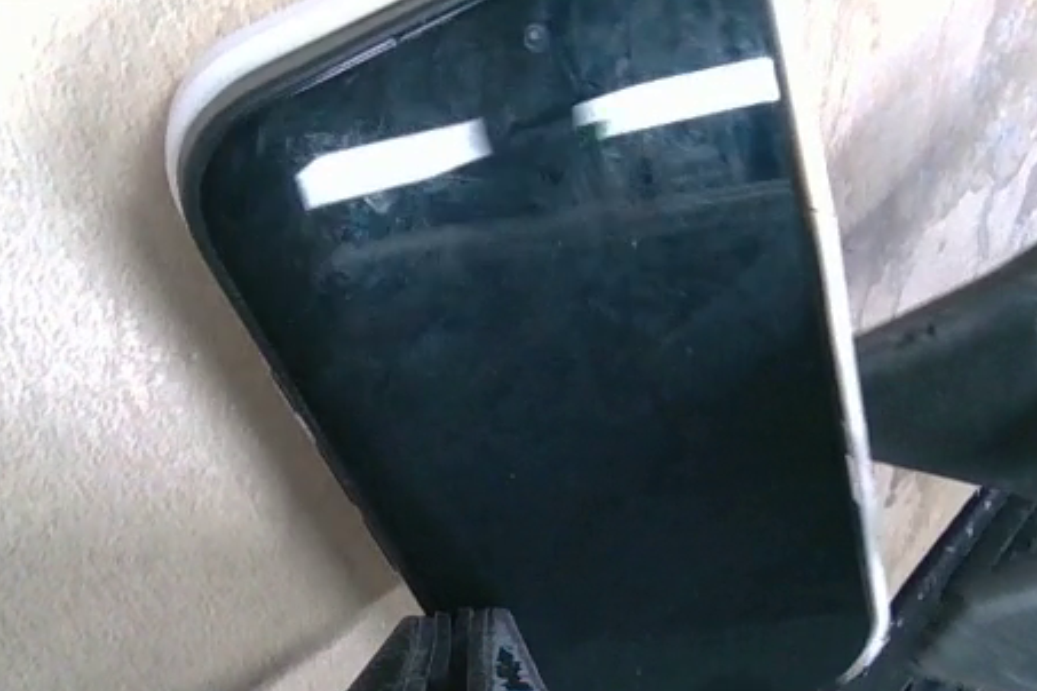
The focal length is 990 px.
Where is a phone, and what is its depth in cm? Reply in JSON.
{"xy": [507, 209], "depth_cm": 12.0}
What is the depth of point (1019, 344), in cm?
16.5
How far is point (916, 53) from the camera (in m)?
0.24
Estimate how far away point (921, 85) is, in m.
0.24
